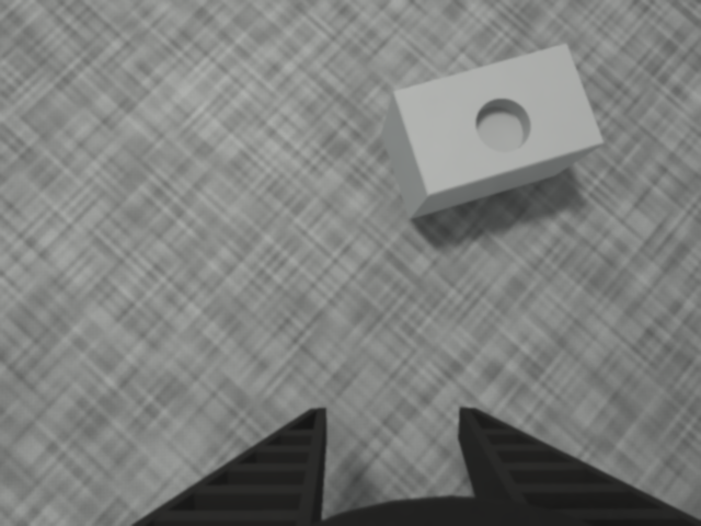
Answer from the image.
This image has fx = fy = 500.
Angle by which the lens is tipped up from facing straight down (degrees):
7
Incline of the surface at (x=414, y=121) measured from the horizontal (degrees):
0
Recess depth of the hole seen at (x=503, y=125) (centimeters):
0.7
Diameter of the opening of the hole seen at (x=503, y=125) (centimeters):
1.8
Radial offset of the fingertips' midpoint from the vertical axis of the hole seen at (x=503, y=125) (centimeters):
9.8
